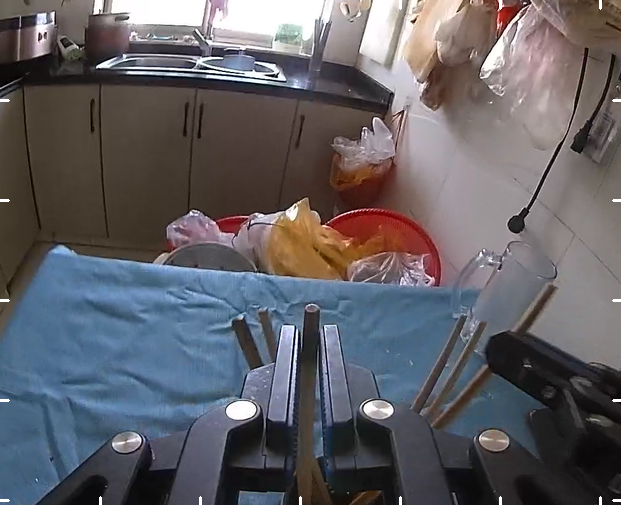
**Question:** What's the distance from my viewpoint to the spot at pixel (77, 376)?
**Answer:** 314 mm

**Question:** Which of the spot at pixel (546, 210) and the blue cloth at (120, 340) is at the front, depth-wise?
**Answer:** the blue cloth at (120, 340)

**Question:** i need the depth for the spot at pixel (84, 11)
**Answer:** 1269 mm

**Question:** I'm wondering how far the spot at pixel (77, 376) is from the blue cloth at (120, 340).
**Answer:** 68 mm

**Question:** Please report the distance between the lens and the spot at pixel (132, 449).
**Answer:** 65 mm

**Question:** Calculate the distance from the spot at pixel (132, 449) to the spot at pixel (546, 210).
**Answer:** 721 mm

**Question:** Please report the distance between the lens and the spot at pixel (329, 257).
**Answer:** 851 mm

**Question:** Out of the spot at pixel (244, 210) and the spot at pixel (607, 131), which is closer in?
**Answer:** the spot at pixel (607, 131)

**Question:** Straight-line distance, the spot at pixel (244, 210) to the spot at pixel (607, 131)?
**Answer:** 1303 mm

